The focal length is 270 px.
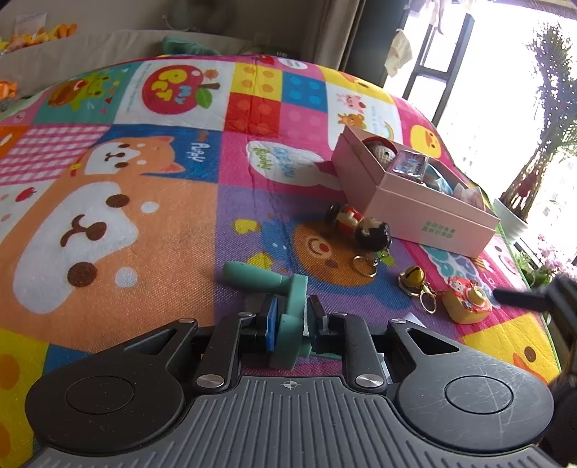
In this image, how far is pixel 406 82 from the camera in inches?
106.61

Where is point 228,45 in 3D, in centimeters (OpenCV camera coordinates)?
(-25.6, -81.0, 90.5)

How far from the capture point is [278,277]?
168 millimetres

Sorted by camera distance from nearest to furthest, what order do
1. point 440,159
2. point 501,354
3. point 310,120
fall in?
point 501,354, point 310,120, point 440,159

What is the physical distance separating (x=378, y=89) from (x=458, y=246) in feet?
1.643

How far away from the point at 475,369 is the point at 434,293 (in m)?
0.187

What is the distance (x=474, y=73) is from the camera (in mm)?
1795

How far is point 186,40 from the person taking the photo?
81.5 centimetres

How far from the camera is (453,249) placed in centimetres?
29.8

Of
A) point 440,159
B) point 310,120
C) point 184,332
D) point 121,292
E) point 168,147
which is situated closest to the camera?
point 184,332

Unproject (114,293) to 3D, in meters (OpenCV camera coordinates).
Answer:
(-0.107, 0.035, 0.137)

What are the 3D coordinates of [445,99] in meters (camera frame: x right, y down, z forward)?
(1.608, -1.414, 2.158)

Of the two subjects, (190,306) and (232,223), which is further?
(232,223)

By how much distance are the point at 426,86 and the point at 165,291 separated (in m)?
3.327

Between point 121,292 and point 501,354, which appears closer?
point 121,292

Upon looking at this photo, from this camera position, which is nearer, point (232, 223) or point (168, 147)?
point (232, 223)

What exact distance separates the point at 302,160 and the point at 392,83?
3.467 metres

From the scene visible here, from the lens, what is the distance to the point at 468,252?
0.302 meters

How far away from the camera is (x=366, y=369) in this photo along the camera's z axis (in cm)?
6.6

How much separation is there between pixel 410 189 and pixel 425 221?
0.047 meters

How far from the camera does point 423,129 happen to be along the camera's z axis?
23.81 inches

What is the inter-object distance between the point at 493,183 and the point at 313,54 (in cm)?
201.8

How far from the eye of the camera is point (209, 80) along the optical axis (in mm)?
426
